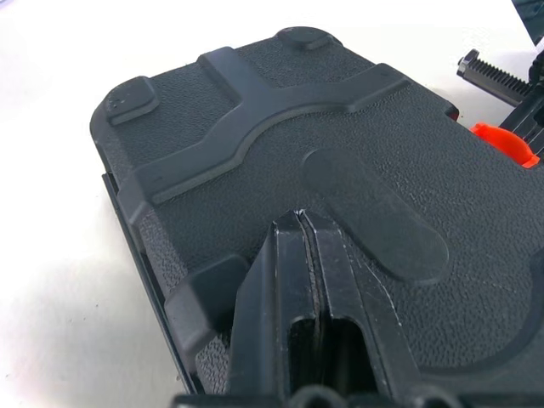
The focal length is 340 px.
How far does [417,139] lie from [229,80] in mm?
90

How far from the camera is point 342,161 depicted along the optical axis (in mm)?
124

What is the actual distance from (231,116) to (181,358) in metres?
0.095

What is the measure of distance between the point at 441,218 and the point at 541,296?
34 mm

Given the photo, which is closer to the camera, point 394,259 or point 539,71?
point 394,259

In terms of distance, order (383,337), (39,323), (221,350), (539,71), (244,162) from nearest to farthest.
(383,337)
(221,350)
(244,162)
(39,323)
(539,71)

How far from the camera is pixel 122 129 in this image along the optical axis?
0.476 feet

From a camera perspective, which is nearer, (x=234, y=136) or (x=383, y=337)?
(x=383, y=337)

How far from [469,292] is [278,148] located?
79 mm

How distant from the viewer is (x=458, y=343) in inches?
3.45

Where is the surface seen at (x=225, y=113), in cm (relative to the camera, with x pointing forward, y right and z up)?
(14.7, -2.0, 4.0)

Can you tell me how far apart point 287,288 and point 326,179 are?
0.063 m

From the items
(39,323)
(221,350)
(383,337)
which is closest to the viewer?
(383,337)

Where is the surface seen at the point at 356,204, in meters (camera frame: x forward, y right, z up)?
(0.110, 0.028, 0.000)

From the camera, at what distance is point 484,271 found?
0.325 feet

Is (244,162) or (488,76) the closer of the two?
(244,162)

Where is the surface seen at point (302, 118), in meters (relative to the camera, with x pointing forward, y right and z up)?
(0.140, 0.013, 0.036)

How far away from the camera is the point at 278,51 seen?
17.9cm

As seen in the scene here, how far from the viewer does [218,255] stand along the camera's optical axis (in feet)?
0.336

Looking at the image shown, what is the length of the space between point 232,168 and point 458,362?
90 mm

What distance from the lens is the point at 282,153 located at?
0.414ft

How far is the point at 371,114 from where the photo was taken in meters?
0.140

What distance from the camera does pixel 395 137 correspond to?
131mm
